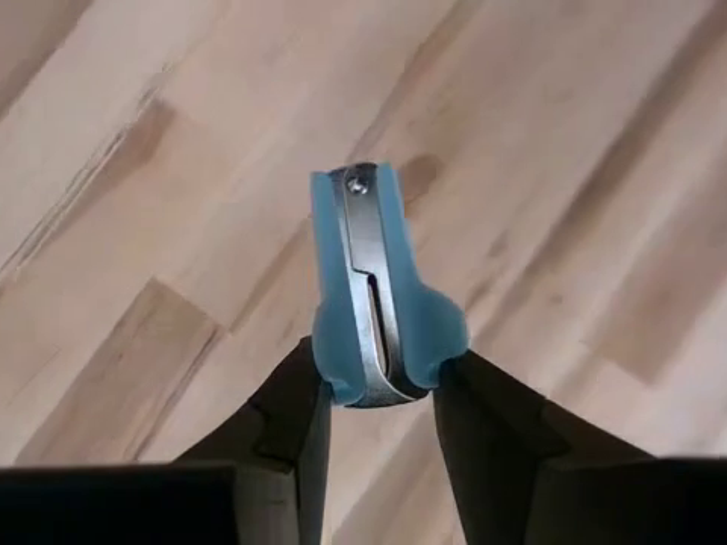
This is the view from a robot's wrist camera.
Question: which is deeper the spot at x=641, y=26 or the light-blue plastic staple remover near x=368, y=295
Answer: the spot at x=641, y=26

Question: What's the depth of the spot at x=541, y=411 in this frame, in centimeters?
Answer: 7 cm

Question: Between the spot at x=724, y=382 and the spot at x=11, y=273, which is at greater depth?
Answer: the spot at x=724, y=382

